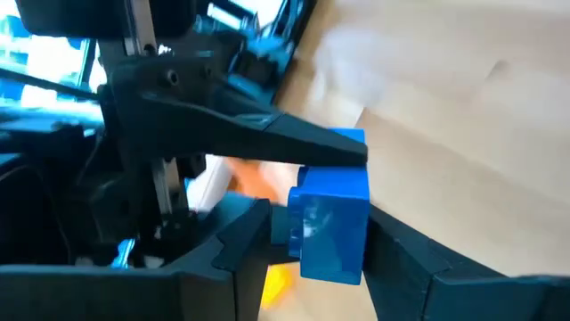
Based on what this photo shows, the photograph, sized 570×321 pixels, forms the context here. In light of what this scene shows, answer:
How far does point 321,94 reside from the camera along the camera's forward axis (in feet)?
1.51

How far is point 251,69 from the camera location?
49.0cm

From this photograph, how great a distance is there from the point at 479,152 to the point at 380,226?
25.7 centimetres

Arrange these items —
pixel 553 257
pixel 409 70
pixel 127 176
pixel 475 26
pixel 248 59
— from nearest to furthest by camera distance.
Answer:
1. pixel 127 176
2. pixel 553 257
3. pixel 475 26
4. pixel 409 70
5. pixel 248 59

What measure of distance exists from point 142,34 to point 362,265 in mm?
116

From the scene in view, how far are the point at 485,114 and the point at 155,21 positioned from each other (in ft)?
0.97

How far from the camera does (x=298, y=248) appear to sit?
9.0cm

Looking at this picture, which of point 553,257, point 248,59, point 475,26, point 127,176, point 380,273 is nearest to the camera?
point 380,273

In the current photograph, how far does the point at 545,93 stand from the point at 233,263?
31.2 cm

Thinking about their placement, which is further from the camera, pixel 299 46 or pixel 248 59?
pixel 299 46

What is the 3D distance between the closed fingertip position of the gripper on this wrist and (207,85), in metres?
0.07

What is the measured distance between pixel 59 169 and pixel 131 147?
0.03 m

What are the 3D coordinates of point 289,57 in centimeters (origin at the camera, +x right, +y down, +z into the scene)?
(0.4, -18.8, 51.1)

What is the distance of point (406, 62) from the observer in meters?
0.35

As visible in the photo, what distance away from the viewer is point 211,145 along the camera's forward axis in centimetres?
10.5

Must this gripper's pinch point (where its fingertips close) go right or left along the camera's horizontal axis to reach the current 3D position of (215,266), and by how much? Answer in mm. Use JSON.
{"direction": "left", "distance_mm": 25}

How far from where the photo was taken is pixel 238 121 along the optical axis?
0.10 metres

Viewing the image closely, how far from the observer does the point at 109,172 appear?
11.7 cm

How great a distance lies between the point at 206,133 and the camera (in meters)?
0.10

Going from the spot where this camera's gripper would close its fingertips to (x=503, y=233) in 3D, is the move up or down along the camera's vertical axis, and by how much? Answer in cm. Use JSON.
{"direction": "down", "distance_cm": 4.3}

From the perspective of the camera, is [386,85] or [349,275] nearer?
[349,275]

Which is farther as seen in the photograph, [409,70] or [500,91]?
[409,70]

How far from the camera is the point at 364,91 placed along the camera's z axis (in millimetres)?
396

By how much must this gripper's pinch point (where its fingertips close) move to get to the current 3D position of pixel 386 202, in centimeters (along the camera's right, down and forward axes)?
(10.9, 2.8, 23.5)

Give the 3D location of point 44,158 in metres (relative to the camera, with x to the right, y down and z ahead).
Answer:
(-0.088, -0.002, 0.104)

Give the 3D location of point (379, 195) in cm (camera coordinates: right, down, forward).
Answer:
(11.3, 3.9, 35.3)

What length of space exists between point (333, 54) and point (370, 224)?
414mm
